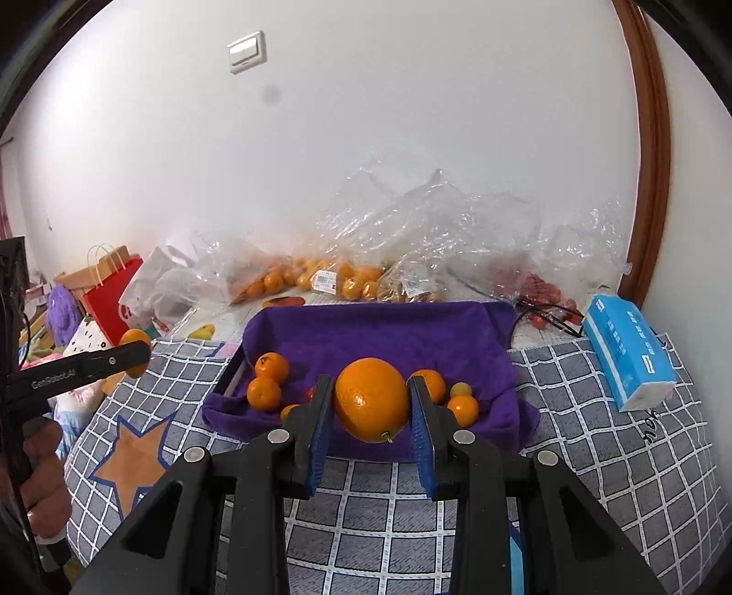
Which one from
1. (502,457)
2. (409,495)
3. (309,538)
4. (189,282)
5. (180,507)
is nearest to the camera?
(180,507)

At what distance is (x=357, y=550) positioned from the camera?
6.65 inches

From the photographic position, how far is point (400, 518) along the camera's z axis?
0.192 m

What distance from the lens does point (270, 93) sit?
0.397m

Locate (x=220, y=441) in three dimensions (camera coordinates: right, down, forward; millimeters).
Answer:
(-174, 148, 266)

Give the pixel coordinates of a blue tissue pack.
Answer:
(627, 353)

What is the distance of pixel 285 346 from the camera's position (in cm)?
39.3

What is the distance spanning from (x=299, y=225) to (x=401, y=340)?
0.335m

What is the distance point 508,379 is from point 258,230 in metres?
0.561

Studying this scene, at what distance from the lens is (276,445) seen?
0.071m

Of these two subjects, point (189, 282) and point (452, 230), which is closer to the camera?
point (452, 230)

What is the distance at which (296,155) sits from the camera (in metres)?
0.467

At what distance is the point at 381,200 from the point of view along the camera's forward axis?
43.2 cm

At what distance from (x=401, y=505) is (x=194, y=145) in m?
0.757

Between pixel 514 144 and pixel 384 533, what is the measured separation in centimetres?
56.5

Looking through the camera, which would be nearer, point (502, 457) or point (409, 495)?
point (502, 457)

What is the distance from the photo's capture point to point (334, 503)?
21.0cm

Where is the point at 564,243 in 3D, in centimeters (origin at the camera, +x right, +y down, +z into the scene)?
(33.8, -12.1, 40.1)
